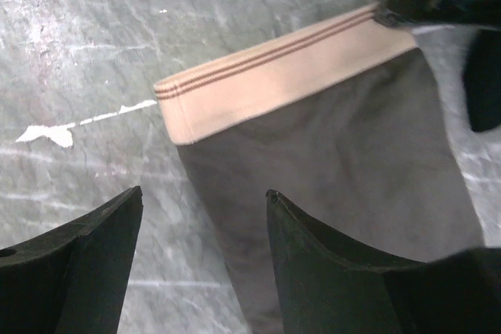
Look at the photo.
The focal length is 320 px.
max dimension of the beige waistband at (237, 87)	15 centimetres
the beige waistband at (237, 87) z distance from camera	19 centimetres
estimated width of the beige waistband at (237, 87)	4 centimetres
